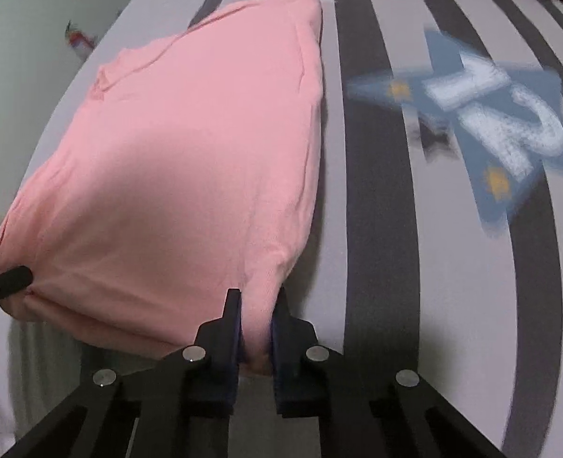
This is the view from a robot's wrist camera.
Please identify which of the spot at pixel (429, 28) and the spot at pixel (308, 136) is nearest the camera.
spot at pixel (308, 136)

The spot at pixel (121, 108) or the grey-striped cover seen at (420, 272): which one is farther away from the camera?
spot at pixel (121, 108)

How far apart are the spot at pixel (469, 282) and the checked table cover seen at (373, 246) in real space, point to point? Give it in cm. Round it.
Checked table cover not visible.

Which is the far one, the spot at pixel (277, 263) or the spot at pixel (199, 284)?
spot at pixel (199, 284)

